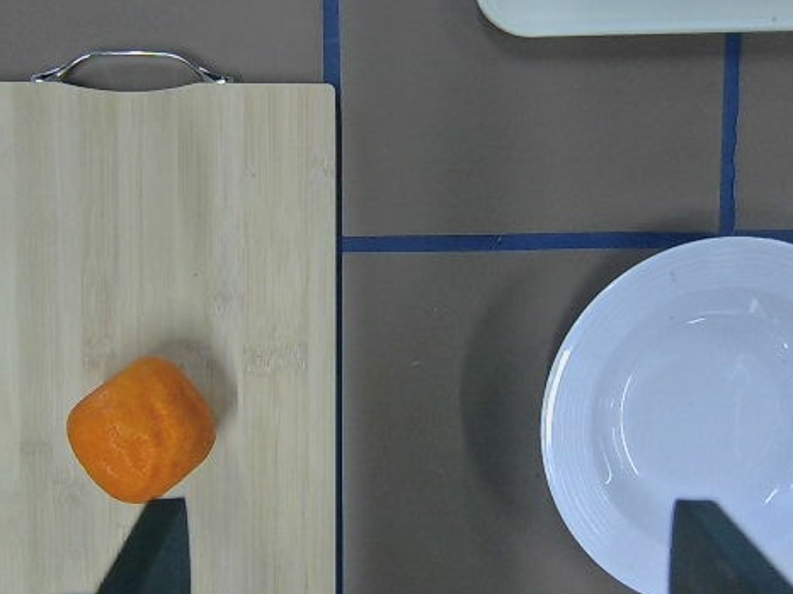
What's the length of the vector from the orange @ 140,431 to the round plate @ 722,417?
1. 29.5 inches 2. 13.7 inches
2. 13.7 inches
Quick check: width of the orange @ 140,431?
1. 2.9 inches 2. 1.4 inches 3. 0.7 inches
1. 2.9 inches
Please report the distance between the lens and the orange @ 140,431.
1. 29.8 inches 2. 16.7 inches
2. 16.7 inches
